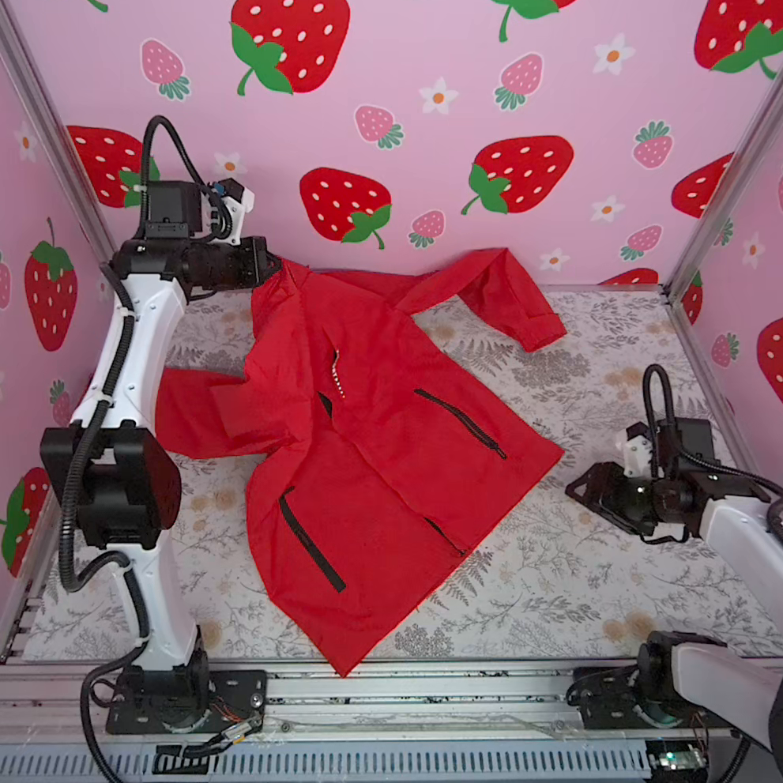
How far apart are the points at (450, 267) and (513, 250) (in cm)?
12.9
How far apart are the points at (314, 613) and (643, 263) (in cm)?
94.8
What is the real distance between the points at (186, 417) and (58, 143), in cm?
50.8
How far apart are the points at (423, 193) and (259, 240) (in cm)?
44.3
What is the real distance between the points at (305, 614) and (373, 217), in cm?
70.8
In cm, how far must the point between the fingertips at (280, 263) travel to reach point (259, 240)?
10.3
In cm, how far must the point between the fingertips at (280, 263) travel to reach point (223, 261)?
13.5
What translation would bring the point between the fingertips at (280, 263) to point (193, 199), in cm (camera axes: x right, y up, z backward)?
-8.0, 5.4, 16.6
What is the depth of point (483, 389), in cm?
104.5
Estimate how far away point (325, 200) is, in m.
1.10
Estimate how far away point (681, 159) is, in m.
1.05
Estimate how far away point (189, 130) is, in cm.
99.2
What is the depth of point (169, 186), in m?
0.67
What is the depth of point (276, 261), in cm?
85.2
